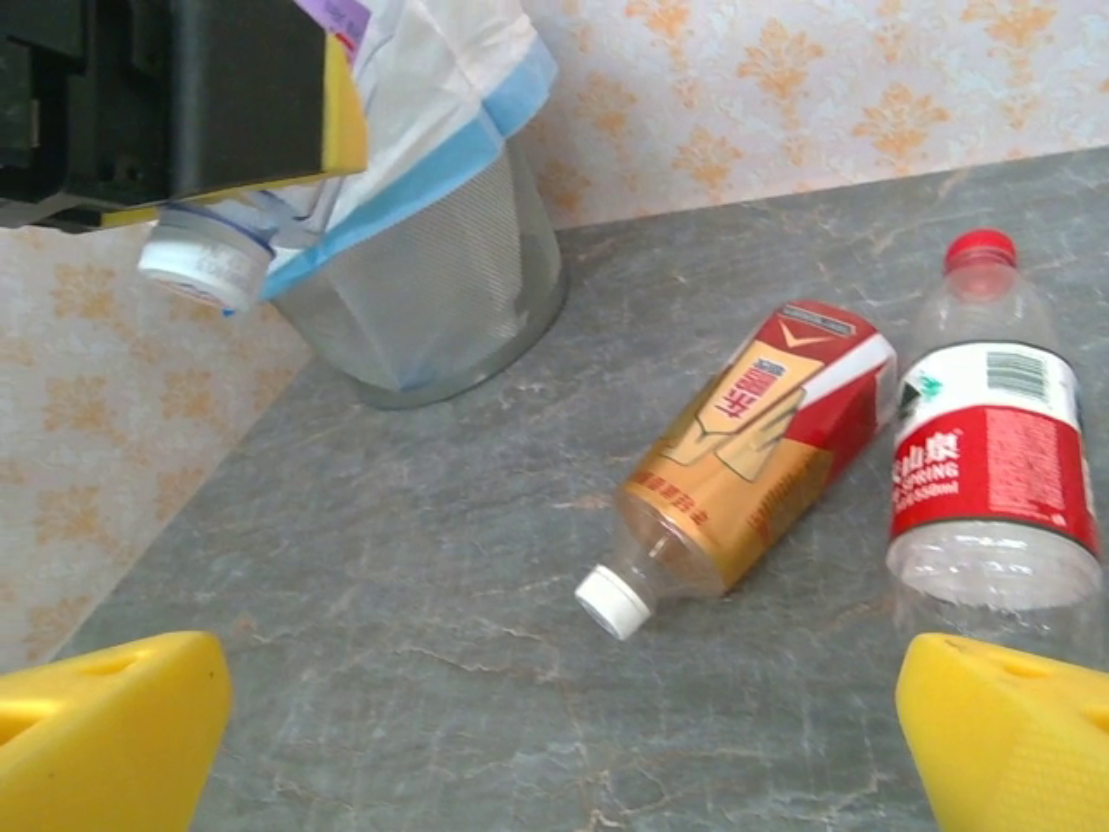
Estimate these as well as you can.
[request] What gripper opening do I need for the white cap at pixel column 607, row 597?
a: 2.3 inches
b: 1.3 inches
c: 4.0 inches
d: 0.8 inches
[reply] d
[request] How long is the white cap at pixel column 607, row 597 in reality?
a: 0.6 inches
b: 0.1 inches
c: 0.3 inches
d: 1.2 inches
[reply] d
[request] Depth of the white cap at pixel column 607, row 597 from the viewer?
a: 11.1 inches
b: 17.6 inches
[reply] a
